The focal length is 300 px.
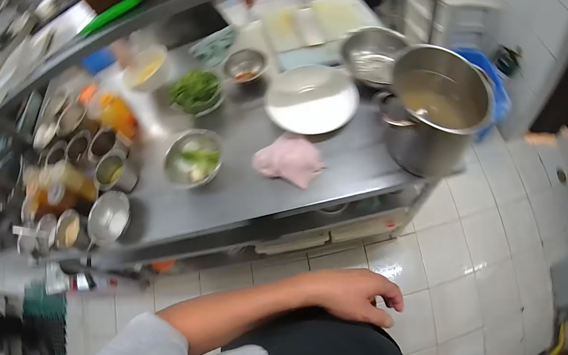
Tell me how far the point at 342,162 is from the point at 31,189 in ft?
3.10

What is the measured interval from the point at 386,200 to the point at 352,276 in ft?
2.51

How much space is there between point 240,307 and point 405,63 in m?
0.59

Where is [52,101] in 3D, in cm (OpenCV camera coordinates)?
(-98.4, -37.8, 99.9)

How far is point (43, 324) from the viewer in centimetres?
138.5

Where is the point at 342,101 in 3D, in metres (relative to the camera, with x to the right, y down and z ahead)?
(0.169, -0.211, 0.804)

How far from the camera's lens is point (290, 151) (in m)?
0.77

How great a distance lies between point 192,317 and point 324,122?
1.987 feet

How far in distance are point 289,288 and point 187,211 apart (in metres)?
0.51

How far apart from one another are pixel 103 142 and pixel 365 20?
102.3cm

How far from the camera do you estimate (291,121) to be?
807 mm

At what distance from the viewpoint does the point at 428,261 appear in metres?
1.36

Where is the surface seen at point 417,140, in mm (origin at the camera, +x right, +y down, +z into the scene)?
(317, -92, 651)

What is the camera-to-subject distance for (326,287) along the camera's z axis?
0.36m

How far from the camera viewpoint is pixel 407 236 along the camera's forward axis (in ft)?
4.81

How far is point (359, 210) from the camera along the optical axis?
108.8 centimetres

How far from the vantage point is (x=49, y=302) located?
146.5cm

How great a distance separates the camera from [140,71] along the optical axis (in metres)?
0.88
